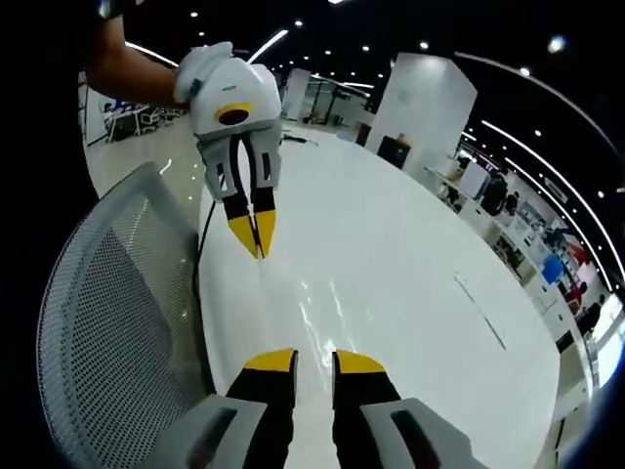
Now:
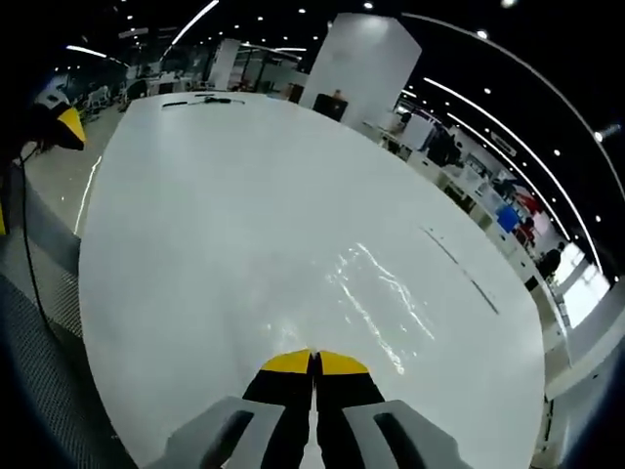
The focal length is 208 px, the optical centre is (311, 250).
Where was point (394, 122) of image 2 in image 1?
[453, 168]
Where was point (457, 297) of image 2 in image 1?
[464, 325]
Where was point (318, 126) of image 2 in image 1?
[380, 173]
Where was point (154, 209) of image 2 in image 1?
hidden
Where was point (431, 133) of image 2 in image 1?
[485, 180]
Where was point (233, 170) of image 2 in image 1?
[311, 209]
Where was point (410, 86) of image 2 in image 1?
[470, 129]
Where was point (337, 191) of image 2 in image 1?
[384, 234]
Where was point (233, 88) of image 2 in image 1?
[305, 119]
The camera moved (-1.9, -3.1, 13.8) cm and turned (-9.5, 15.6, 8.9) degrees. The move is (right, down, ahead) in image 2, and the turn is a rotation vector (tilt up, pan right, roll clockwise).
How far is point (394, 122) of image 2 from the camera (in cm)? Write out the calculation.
Match in image 1: (453, 168)
Lens distortion: too large to triangulate
Depth by eye ≈ 207.0 cm
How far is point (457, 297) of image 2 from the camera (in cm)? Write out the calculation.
Match in image 1: (464, 325)
Lens distortion: too large to triangulate
Depth by eye ≈ 30.2 cm
